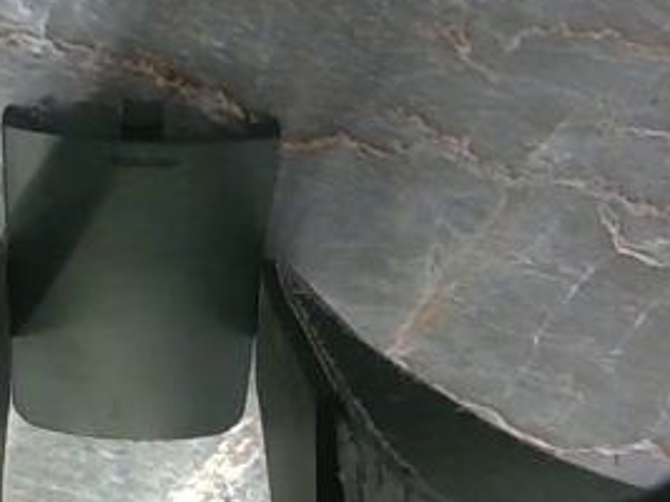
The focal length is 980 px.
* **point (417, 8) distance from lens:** 131 millimetres
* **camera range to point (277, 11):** 128 millimetres
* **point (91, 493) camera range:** 175 millimetres
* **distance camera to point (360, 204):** 147 millimetres
